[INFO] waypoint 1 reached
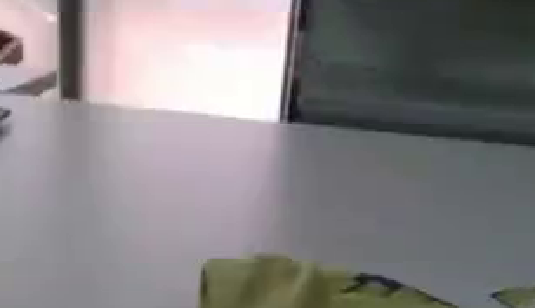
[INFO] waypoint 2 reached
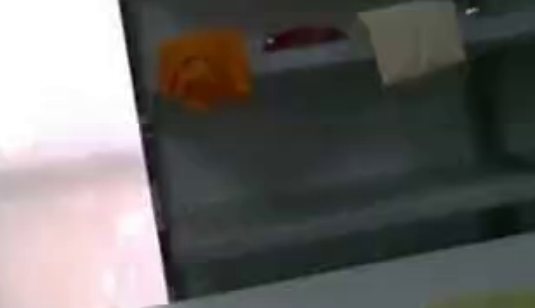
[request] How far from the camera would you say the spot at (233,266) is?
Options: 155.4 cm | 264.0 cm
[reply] 155.4 cm
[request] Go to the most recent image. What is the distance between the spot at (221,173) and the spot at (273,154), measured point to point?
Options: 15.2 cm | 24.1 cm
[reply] 15.2 cm
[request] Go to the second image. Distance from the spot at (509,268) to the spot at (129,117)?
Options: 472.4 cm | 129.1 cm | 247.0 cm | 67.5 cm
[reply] 129.1 cm
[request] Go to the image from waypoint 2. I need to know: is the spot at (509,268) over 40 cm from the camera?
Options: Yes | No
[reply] Yes
